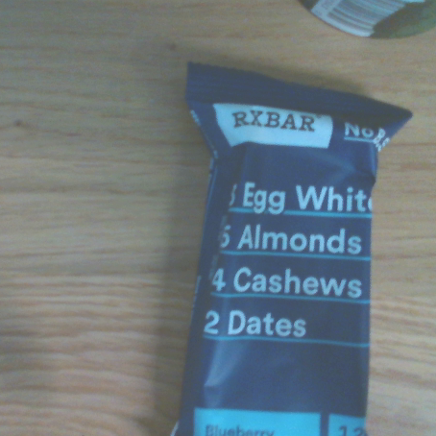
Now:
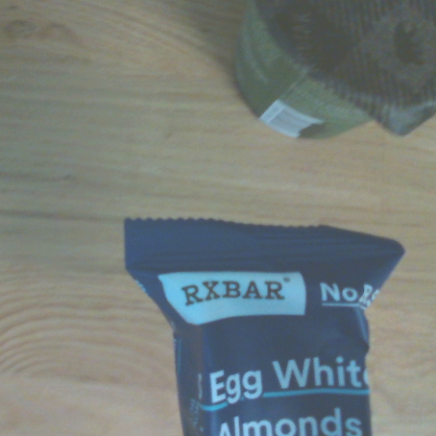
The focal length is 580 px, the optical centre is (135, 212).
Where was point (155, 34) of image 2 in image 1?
out of view
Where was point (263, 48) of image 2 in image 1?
out of view
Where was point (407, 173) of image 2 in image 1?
out of view
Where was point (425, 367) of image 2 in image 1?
out of view
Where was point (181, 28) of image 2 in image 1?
out of view
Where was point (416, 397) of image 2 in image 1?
out of view
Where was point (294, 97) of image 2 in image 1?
out of view
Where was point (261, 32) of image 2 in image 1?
out of view
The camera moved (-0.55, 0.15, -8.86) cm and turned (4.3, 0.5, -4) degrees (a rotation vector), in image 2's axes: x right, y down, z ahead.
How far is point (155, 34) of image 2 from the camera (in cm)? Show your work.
In image 1: out of view, so can't triangulate
Estimated depth ≈ 26.8 cm
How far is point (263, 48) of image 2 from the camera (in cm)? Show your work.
In image 1: out of view, so can't triangulate
Estimated depth ≈ 21.2 cm
